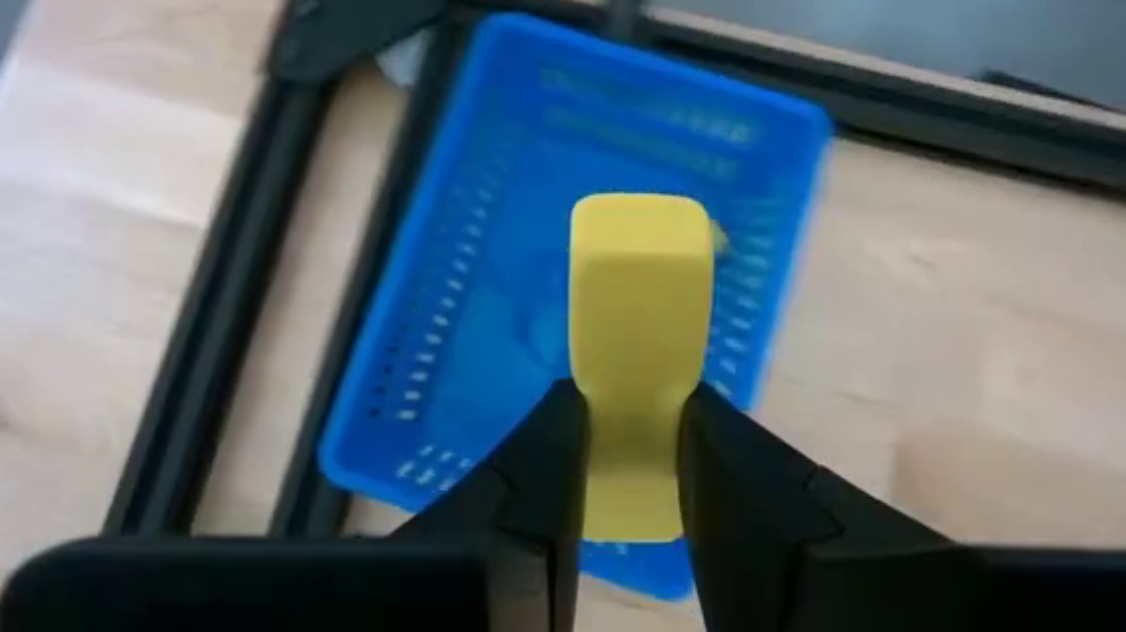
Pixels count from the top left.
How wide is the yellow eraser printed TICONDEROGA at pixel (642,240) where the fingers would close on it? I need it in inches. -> 0.7
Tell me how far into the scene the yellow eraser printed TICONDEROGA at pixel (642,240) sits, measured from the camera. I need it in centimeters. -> 8.8
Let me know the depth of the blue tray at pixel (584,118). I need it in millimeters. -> 243
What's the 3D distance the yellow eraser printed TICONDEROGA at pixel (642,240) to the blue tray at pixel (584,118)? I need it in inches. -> 6.5
